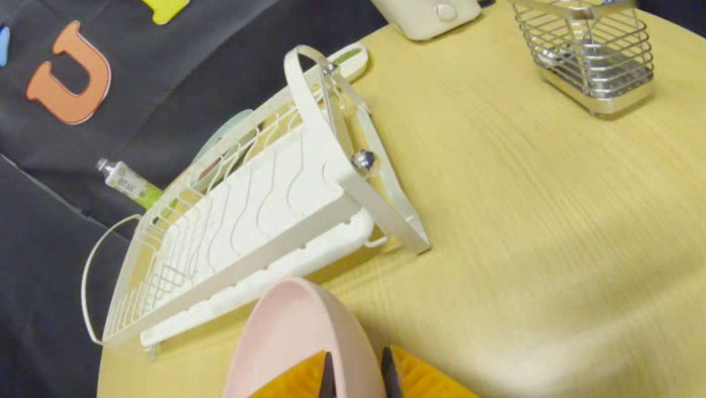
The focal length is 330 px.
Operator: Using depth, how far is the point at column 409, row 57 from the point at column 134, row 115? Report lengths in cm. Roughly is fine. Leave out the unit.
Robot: 74
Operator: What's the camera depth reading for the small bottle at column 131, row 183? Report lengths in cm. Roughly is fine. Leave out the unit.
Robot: 56
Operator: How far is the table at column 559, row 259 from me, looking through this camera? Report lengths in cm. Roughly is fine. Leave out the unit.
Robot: 15
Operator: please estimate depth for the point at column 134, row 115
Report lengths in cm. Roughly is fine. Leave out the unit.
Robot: 72
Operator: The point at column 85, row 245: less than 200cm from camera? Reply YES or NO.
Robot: YES
